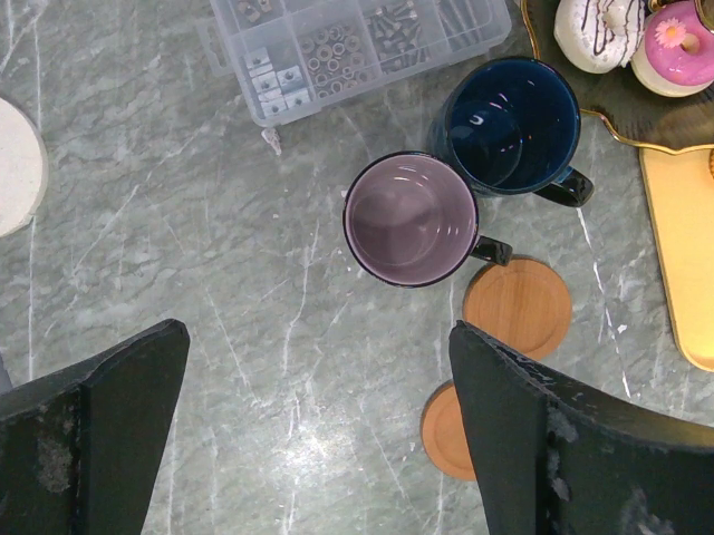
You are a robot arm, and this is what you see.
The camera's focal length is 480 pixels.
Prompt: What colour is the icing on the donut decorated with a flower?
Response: The icing on that donut is pink.

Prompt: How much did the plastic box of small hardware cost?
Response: Can't tell from the photo.

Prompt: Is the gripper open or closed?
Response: Open.

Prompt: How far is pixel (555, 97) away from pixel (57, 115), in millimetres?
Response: 381 mm

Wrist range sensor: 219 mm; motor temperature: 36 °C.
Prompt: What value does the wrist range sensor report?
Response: 219 mm.

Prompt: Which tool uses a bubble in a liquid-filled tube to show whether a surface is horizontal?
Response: A spirit level uses a bubble to show whether a surface is horizontal.

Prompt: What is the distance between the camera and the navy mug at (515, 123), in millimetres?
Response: 389 mm

